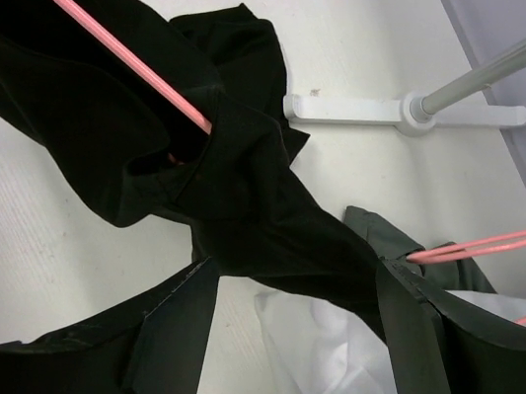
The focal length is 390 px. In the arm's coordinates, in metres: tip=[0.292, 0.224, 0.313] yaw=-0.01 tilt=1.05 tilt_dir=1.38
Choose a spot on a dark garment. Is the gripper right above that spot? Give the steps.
Dark garment: at (263, 206)
Going straight down, the gripper lands at: (280, 266)
Error right in the picture: about -0.012 m
Error up in the picture: about 0.023 m
Picture right, in the arm's axes = (cos(yaw), sin(yaw)) = (cos(-0.01), sin(-0.01)) = (1.000, -0.010)
Picture up, in the arm's axes = (-sin(yaw), cos(yaw)) = (0.010, 1.000)
Move = error right * picture right + error up * picture up = -0.012 * (1.000, -0.010) + 0.023 * (0.010, 1.000) = (-0.012, 0.023) m
Goal = tip + move = (0.292, 0.224) + (-0.012, 0.023) = (0.280, 0.247) m
Length of the move = sqrt((-0.012)^2 + 0.023^2) = 0.026 m
Lined up (within 0.02 m)? 0.026 >= 0.02, so no
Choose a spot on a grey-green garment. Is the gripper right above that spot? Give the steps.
Grey-green garment: at (392, 244)
Going straight down, the gripper lands at: (280, 266)
Error right in the picture: about 0.204 m
Error up in the picture: about 0.032 m
Picture right, in the arm's axes = (cos(yaw), sin(yaw)) = (cos(-0.01), sin(-0.01)) = (1.000, -0.010)
Picture up, in the arm's axes = (-sin(yaw), cos(yaw)) = (0.010, 1.000)
Move = error right * picture right + error up * picture up = 0.204 * (1.000, -0.010) + 0.032 * (0.010, 1.000) = (0.204, 0.030) m
Goal = tip + move = (0.292, 0.224) + (0.204, 0.030) = (0.496, 0.254) m
Length of the move = sqrt(0.204^2 + 0.030^2) = 0.206 m
Lined up (within 0.02 m)? 0.206 >= 0.02, so no
